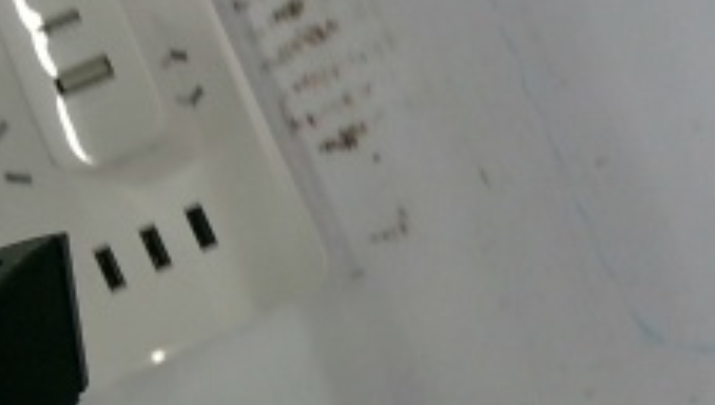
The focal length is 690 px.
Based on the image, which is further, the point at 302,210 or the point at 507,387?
the point at 507,387

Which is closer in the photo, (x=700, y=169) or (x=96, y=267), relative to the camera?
(x=96, y=267)

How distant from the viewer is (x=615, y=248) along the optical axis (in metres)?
0.228

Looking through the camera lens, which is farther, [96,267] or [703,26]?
[703,26]

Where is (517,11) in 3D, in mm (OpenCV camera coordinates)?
(52, -63, 229)

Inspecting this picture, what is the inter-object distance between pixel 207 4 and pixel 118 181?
2.20 inches

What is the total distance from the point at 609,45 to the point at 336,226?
0.108 m

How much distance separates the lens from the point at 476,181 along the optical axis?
0.226 metres

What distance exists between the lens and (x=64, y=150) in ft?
0.620

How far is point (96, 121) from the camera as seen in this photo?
190 mm

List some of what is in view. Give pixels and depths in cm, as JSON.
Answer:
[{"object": "plug", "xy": [77, 77], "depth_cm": 18.9}]

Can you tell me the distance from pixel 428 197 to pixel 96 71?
0.108m

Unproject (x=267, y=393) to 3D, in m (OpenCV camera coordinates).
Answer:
(-0.029, 0.061, 0.219)

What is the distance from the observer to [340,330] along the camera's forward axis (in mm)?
221

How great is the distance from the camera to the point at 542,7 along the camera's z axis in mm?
229

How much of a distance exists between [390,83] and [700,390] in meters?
0.143

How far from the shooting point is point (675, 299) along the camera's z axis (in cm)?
22.9

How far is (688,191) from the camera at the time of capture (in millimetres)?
230
